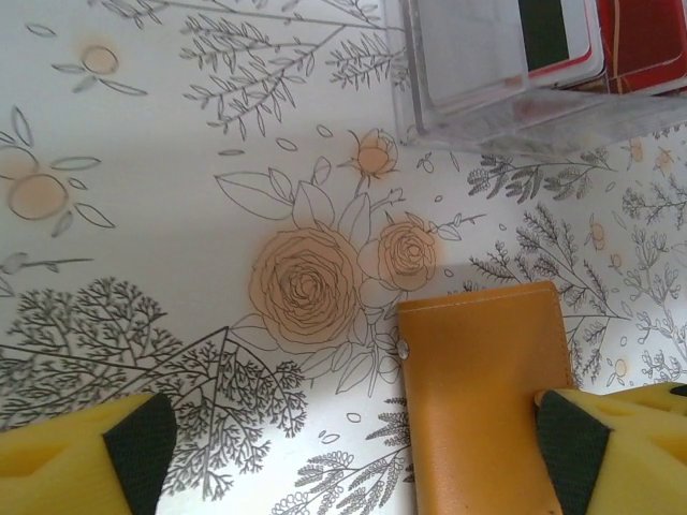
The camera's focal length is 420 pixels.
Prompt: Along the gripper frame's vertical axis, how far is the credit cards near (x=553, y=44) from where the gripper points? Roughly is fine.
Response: Up 8 centimetres

